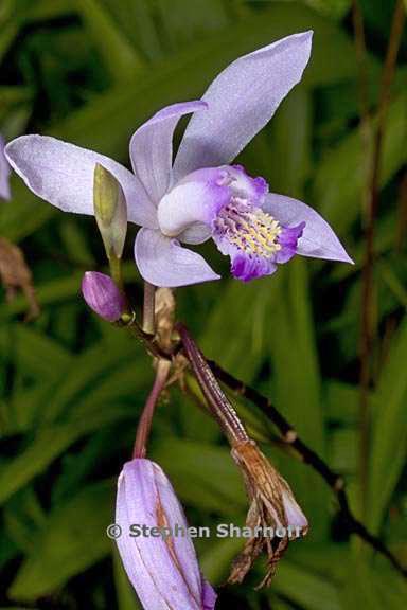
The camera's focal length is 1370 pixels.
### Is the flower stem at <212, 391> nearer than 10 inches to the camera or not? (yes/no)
yes

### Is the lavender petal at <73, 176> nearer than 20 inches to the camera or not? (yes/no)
yes

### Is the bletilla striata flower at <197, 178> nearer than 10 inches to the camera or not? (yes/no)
yes

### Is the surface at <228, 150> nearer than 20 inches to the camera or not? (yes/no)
yes

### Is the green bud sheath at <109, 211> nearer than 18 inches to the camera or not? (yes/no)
yes

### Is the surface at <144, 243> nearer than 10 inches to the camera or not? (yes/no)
yes

